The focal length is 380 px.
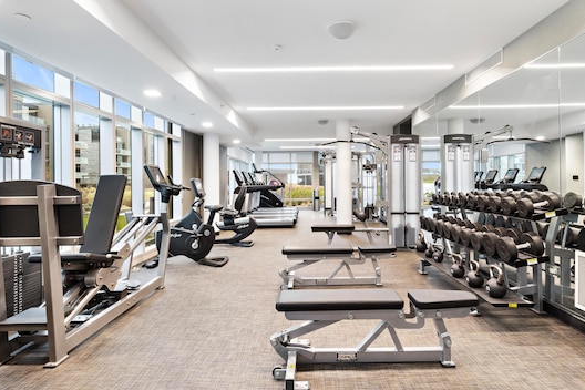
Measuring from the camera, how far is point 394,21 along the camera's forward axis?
3636 mm

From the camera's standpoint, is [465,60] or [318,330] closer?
[318,330]

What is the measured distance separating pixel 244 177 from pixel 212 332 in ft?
21.7

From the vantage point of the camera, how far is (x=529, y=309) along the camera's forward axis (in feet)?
10.7

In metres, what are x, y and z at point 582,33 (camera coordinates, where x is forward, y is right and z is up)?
(2.95, 2.37, 1.32)

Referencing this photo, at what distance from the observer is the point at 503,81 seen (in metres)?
4.21

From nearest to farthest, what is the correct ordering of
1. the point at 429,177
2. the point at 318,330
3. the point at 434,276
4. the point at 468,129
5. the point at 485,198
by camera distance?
the point at 318,330 → the point at 485,198 → the point at 434,276 → the point at 468,129 → the point at 429,177

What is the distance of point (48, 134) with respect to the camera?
442 cm

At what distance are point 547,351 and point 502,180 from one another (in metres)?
2.27

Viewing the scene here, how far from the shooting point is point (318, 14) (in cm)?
352

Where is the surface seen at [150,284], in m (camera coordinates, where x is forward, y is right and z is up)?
(3.90, -1.43, -0.89)

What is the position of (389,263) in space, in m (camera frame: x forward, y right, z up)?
(5.30, 1.37, -0.96)

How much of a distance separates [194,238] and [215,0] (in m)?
3.05

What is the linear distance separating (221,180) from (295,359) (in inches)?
370

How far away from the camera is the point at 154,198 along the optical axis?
302 inches

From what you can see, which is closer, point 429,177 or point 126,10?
point 126,10

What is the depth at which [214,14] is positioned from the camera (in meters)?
3.56

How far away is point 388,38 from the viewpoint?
13.3 ft

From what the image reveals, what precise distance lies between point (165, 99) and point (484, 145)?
14.8ft

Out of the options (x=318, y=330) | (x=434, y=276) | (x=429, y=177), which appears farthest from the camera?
(x=429, y=177)

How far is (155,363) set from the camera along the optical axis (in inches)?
95.9

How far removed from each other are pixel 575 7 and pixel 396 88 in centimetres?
317
